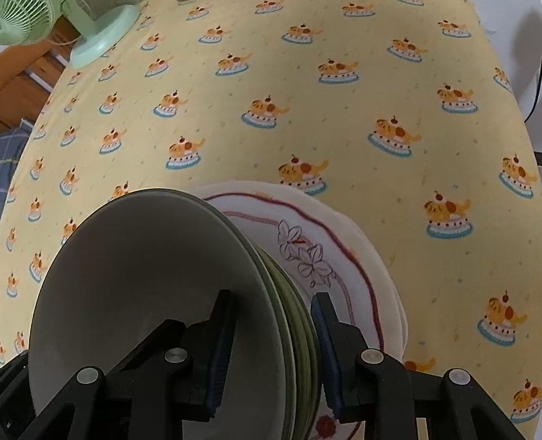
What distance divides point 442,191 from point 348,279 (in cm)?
11.3

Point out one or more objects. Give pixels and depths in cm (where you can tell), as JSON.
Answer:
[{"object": "green fan", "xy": [17, 9]}, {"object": "leaf drawing", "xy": [315, 266], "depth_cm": 15.5}, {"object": "yellow cake-print tablecloth", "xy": [322, 66], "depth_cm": 25.4}]

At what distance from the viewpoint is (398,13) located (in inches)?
10.13

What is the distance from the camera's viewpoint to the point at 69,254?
11.0cm

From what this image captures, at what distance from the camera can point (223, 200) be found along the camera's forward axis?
0.581 ft

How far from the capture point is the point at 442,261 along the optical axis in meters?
0.18

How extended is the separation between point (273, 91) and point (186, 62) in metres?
0.14

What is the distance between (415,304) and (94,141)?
1.249 ft

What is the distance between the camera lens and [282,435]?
0.06 metres

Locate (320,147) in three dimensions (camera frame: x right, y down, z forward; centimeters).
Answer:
(3.9, -5.8, 22.8)

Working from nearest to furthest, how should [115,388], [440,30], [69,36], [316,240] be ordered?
[115,388] → [316,240] → [440,30] → [69,36]

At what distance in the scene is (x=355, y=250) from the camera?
0.499 ft

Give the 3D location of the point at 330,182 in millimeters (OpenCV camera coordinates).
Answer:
(44, -28, 216)

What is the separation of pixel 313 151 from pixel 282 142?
0.03 m

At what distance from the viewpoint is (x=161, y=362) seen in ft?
0.24

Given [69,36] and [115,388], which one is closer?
[115,388]

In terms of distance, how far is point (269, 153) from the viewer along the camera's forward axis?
0.24 meters

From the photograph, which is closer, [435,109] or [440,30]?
[435,109]
